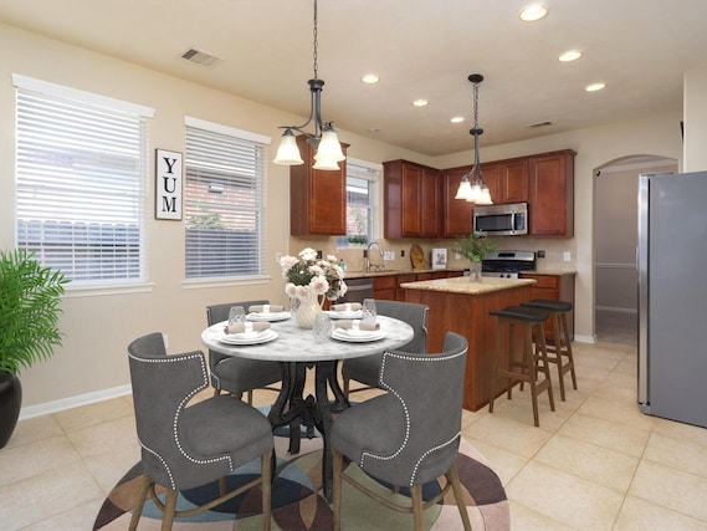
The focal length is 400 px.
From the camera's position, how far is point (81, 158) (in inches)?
125

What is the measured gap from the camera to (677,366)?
115 inches

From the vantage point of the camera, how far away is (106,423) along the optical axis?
2868mm

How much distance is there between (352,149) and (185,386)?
14.5 ft

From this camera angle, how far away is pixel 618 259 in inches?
309

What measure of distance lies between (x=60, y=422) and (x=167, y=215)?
1.79 metres

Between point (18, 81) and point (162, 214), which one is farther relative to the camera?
point (162, 214)

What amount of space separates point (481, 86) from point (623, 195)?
18.2 ft

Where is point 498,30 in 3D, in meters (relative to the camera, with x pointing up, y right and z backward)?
(1.67, 1.03, -2.85)

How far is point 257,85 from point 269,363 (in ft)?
8.89

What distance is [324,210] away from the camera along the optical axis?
4583mm

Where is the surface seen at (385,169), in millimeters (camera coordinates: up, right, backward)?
(1394, 467, -5824)

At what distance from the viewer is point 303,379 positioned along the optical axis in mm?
2201

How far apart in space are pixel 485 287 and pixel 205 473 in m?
2.41

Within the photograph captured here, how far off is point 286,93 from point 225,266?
6.06ft

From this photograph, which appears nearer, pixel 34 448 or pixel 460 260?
pixel 34 448

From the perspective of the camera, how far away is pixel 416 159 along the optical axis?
6.48 metres

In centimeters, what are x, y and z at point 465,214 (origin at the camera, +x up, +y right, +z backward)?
(78, 171, -614)

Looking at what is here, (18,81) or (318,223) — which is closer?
(18,81)

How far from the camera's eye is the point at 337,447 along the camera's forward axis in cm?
167

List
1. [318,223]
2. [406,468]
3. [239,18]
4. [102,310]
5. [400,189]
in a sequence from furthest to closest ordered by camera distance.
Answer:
[400,189] → [318,223] → [102,310] → [239,18] → [406,468]

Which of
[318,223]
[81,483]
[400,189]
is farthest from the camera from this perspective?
[400,189]

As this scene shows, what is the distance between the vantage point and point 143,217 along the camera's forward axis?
350 cm
